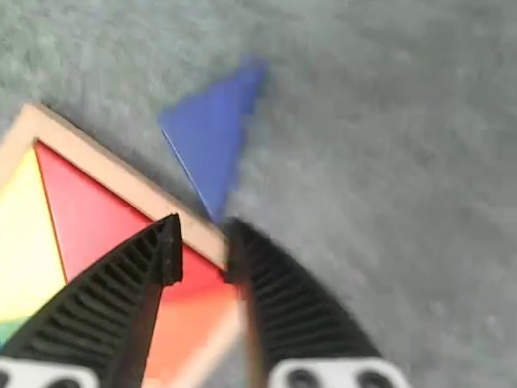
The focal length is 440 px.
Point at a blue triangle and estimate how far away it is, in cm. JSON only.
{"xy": [213, 126], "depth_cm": 17.3}
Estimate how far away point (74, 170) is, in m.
0.175
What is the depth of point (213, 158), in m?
0.176
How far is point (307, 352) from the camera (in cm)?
8.2
